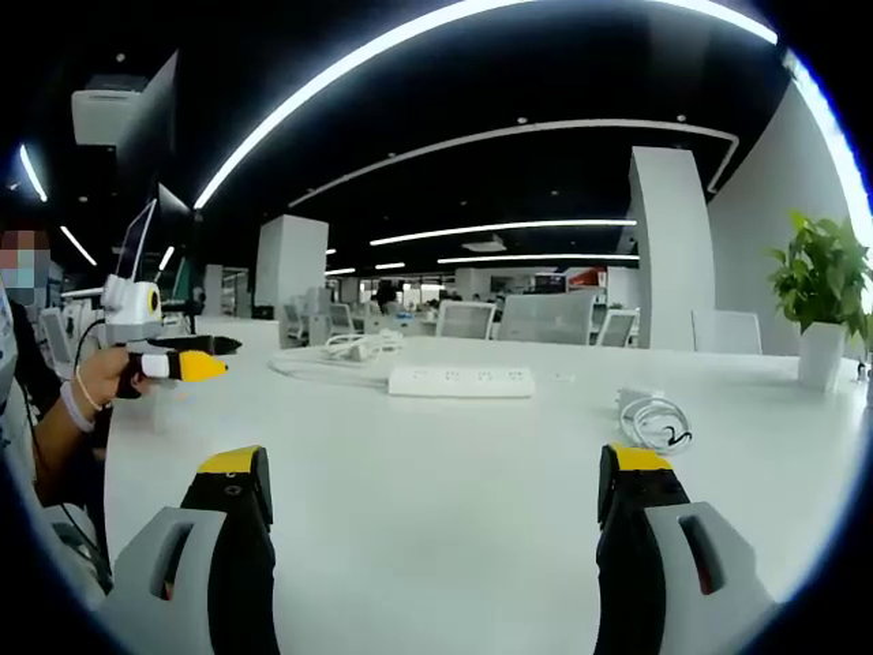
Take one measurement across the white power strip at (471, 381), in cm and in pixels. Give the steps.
Actual size ≈ 21.2 cm
Endpoints: (388, 380), (535, 383)
Apparent size = √((535 − 388)² + (383 − 380)²) = 147 px
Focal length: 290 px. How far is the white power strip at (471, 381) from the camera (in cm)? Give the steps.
Depth = focal length × actual size / apparent size = 290 × 21.2 / 147 = 41.8 cm
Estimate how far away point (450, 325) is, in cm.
202.1
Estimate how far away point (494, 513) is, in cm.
14.9
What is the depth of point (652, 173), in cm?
193.7
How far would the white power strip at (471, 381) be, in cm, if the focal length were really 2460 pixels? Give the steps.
Depth = focal length × actual size / apparent size = 2460 × 21.2 / 147 = 354.8 cm
